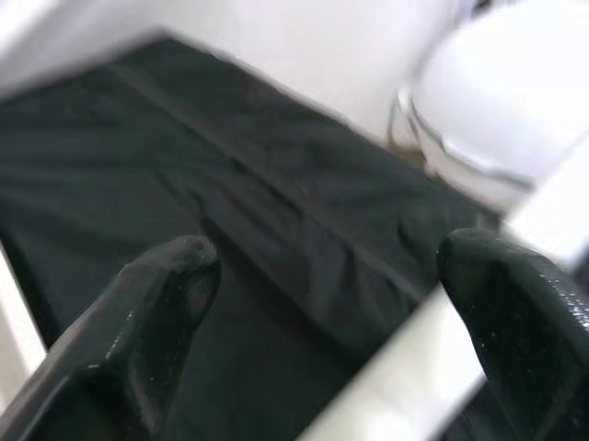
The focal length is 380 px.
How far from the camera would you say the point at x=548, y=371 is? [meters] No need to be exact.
0.06
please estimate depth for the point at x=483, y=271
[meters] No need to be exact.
0.08
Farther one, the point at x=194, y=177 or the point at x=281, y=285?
point at x=194, y=177
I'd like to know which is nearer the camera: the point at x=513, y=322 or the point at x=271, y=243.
point at x=513, y=322
